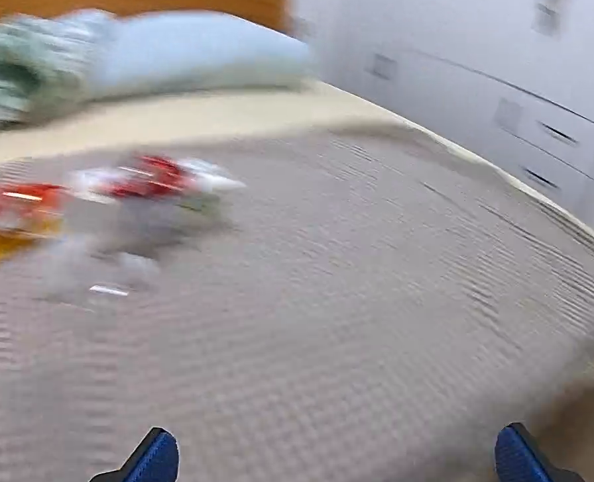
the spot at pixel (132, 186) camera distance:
0.43 m
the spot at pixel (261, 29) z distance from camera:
1.46 m
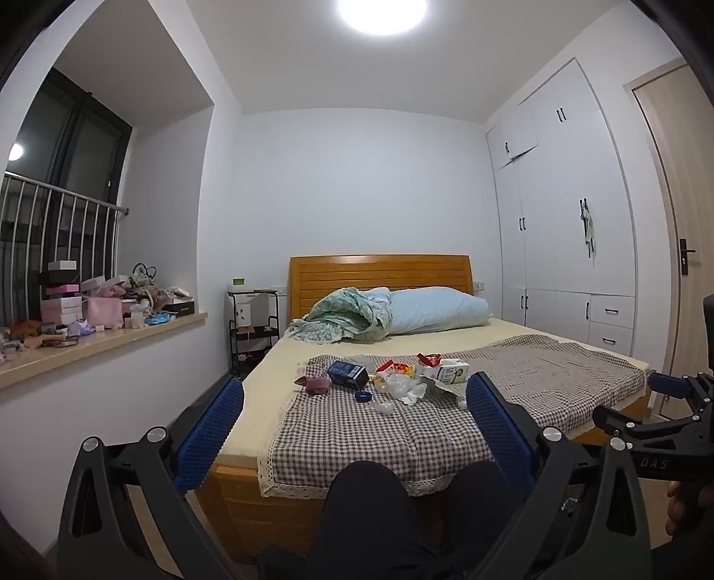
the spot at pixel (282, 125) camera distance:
2.47 m
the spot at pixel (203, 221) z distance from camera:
1.78 m
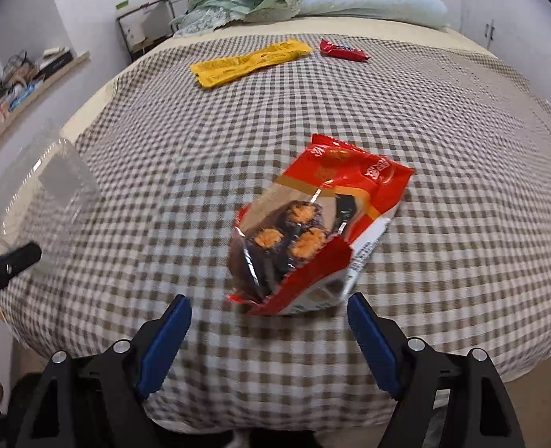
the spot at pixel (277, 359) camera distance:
0.12 m
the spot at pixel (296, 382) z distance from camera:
0.12 m
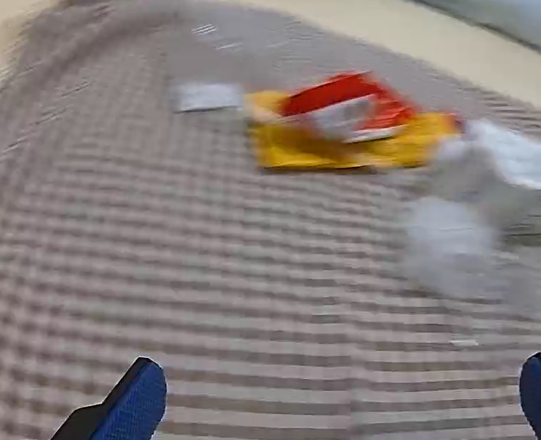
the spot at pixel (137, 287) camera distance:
0.23 m
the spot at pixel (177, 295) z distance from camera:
0.24 m
